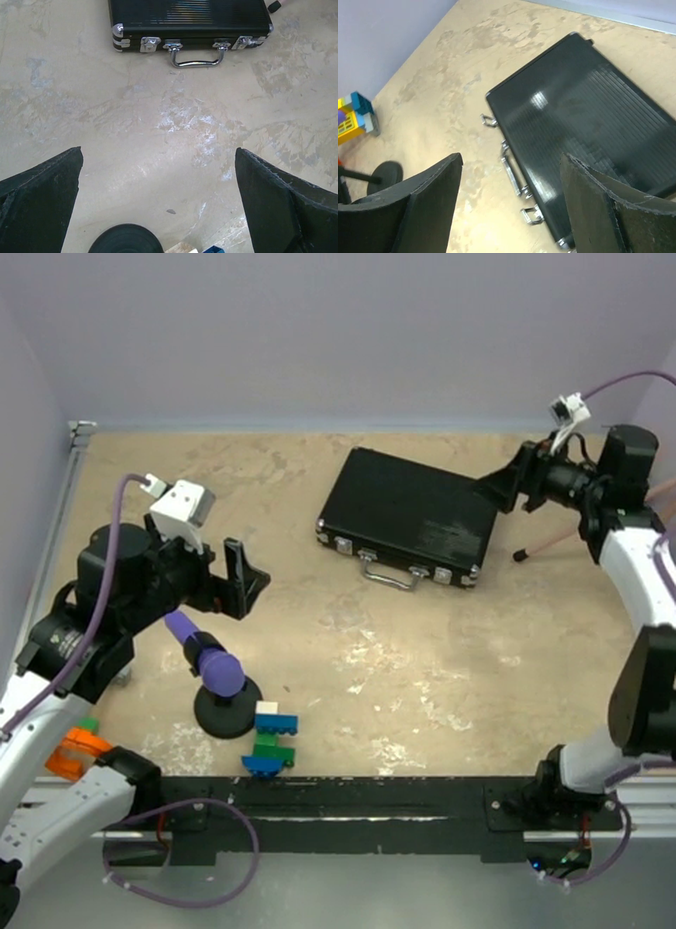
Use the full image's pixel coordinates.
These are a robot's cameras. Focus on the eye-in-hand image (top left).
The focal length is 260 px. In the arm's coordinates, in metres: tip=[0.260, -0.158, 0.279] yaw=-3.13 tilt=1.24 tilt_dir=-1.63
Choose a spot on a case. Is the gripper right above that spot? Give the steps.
Case: at (186, 0)
Going straight down, the gripper lands at: (128, 192)
Gap right in the image ≈ 0.078 m
Gap up in the image ≈ 0.321 m
Image right, in the arm's axes = (cos(yaw), sin(yaw)) = (cos(-3.13), sin(-3.13)) = (-1.000, -0.012)
Image up, in the arm's axes = (-sin(yaw), cos(yaw)) = (0.012, -1.000)
Move = gap right · image right + gap up · image up = 0.078 · (-1.000, -0.012) + 0.321 · (0.012, -1.000) = (-0.074, -0.322) m
Target = tip + move = (0.260, -0.158) + (-0.074, -0.322) = (0.186, -0.480) m
Distance to move = √((-0.074)² + (-0.322)²) = 0.330 m
Lined up (within 0.02 m)? 0.330 ≥ 0.02, so no
